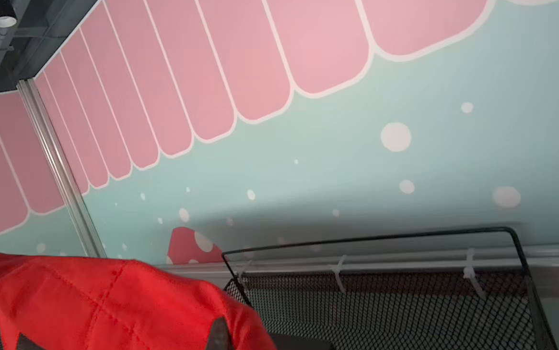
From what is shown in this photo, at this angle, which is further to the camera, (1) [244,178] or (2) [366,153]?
(1) [244,178]

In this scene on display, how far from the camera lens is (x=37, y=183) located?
2.453 ft

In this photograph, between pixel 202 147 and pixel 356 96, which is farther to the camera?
pixel 202 147

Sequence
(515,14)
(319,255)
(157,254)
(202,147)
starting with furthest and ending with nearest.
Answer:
(157,254)
(202,147)
(319,255)
(515,14)

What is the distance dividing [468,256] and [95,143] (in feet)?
2.383

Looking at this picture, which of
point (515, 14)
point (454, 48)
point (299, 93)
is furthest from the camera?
point (299, 93)

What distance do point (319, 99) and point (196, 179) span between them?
275 mm

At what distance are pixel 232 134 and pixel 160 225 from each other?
29.5 centimetres

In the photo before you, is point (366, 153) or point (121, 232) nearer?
point (366, 153)

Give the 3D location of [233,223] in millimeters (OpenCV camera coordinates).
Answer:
(-83, 77, 562)

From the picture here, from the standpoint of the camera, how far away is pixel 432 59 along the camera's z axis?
1.118ft

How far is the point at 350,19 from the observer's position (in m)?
0.366

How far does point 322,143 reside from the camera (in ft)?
1.417

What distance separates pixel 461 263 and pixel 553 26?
208mm

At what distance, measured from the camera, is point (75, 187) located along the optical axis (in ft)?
2.620

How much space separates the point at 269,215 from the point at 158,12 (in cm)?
35.8

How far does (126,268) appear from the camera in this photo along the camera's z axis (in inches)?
5.68

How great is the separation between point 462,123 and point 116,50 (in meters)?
0.570

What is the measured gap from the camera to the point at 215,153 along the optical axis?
533 millimetres

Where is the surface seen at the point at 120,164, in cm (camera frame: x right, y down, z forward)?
(-35.9, -2.2, 68.1)

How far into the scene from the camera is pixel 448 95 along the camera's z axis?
344 mm

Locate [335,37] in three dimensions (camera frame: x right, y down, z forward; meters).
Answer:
(0.063, -0.150, 0.381)

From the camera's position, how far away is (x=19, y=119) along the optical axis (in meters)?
0.737
